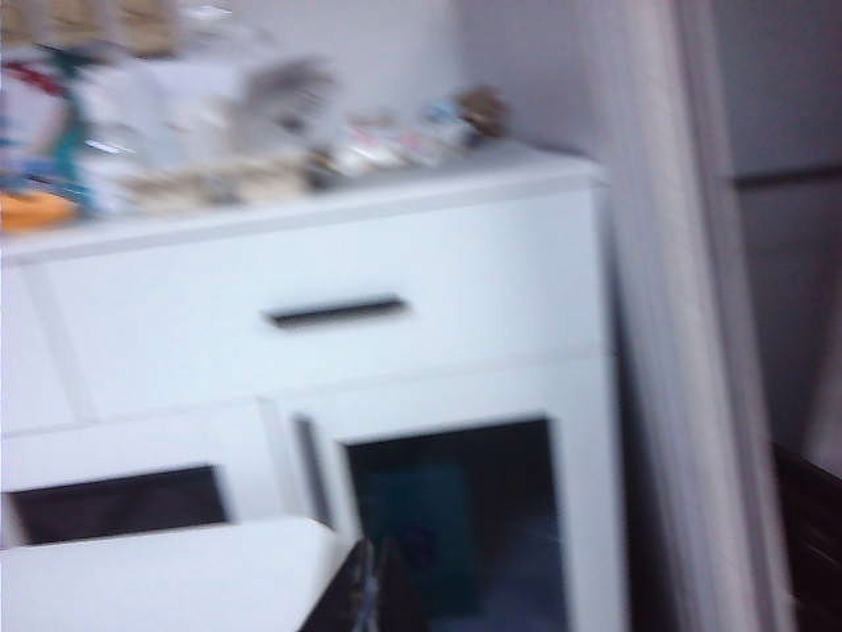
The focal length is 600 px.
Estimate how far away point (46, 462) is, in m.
0.695
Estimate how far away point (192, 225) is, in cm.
62.4
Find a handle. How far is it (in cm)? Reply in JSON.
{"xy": [387, 303], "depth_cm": 65.3}
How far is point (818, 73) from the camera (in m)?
1.365
